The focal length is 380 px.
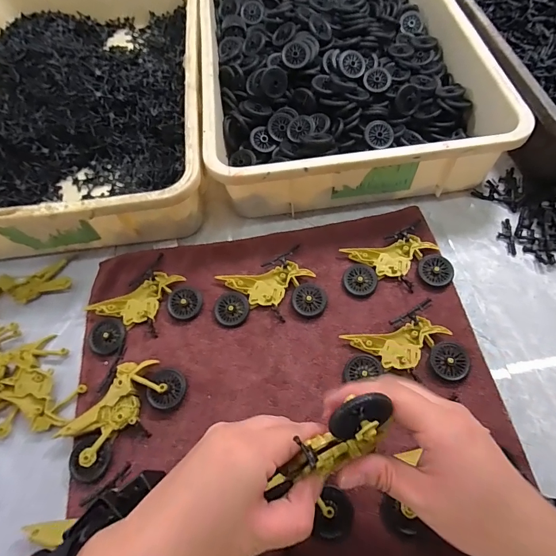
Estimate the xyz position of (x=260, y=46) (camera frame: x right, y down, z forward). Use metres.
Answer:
(-0.025, -0.334, 0.529)

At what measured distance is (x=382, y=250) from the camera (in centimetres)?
43.1

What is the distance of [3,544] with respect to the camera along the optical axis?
34.4 centimetres

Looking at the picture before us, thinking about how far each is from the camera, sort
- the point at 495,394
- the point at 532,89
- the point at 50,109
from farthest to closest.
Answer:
the point at 50,109 → the point at 532,89 → the point at 495,394

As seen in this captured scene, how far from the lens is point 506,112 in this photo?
41.0 centimetres

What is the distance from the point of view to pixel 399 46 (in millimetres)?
530

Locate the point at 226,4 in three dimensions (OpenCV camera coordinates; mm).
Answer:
(-81, -438, 587)

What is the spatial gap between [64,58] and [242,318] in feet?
1.502

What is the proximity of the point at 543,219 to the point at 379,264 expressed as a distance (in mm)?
205

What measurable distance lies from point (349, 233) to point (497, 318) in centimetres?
18.4

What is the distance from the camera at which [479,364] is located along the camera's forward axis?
1.211 feet

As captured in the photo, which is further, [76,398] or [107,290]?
[107,290]

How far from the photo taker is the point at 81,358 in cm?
41.3

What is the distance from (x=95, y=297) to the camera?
44.0 cm

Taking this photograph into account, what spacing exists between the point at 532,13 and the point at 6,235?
0.773 m

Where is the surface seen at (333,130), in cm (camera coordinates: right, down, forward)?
(7.1, -18.9, 47.2)

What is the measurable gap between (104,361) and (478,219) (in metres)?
0.458

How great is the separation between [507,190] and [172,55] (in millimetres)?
516

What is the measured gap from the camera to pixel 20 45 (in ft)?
1.837

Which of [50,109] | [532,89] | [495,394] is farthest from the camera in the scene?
[50,109]

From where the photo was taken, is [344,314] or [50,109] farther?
[50,109]

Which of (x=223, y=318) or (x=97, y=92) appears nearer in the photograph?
(x=223, y=318)

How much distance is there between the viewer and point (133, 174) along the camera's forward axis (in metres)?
0.512
